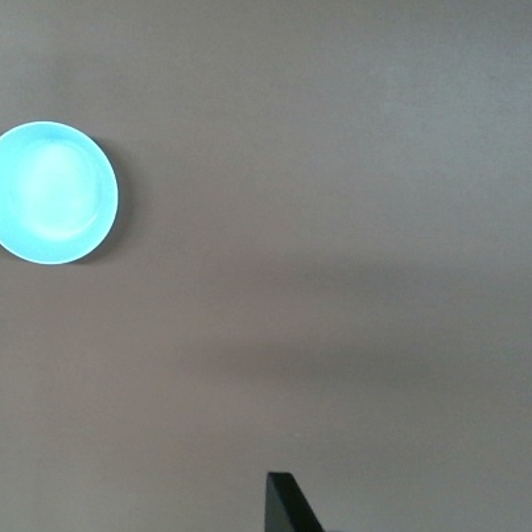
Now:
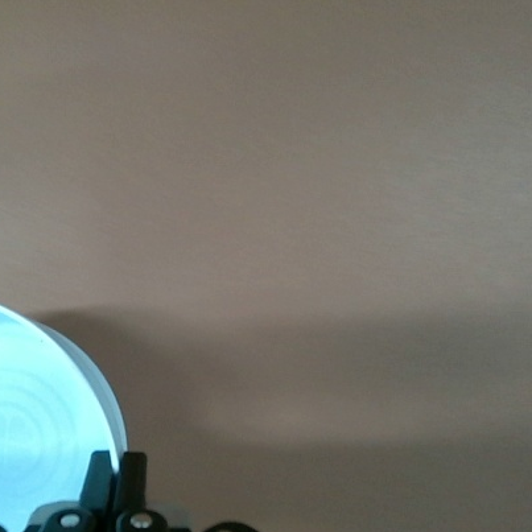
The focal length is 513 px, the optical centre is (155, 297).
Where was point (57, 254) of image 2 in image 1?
[31, 53]
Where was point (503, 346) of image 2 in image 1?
[232, 136]
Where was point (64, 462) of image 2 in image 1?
[25, 152]
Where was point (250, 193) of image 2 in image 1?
[129, 39]
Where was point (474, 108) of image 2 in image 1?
[241, 16]
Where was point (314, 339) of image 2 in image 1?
[149, 118]
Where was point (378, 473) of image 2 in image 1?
[167, 186]
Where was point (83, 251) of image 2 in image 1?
[45, 54]
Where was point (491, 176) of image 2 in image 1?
[242, 52]
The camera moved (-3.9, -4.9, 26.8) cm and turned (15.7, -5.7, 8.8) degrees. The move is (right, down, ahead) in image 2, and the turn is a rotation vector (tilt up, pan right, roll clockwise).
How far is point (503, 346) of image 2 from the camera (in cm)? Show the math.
In image 1: (232, 136)
Lens distortion: small
Without the rotation = (232, 136) rotated by (-15.7, 5.7, -8.8) degrees = (266, 266)
Shift in x = 266 - 503 = -237 px
Pixels from centre = 266 - 155 = 111 px
Depth = (focal length · move right - pixels from centre · move ahead) / shift = (513 · (-3.9) - 111 · 26.8) / (-237) = (-2000.7 - 2974.8) / (-237) = -4975.5 / (-237) = 21.0 cm
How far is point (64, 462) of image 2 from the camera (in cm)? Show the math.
In image 1: (25, 152)
Lens distortion: small
Without the rotation = (25, 152) rotated by (-15.7, 5.7, -8.8) degrees = (73, 314)
Shift in y = 314 - 462 = -148 px
Pixels from centre = 314 - 297 = 17 px
Depth = (focal length · move down - pixels from centre · move ahead) / shift = (513 · (-4.9) - 17 · 26.8) / (-148) = (-2513.7 - 455.6) / (-148) = -2969.3 / (-148) = 20.1 cm
